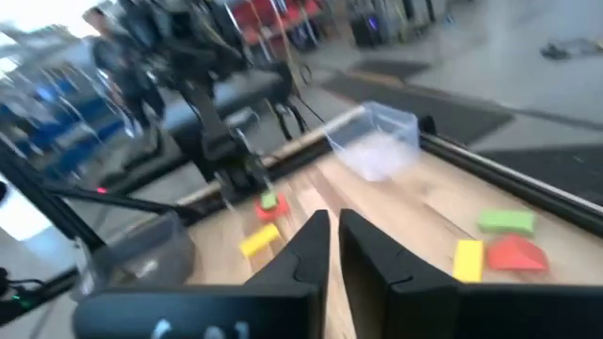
the red block located at [513, 254] measured width (meters)	0.039
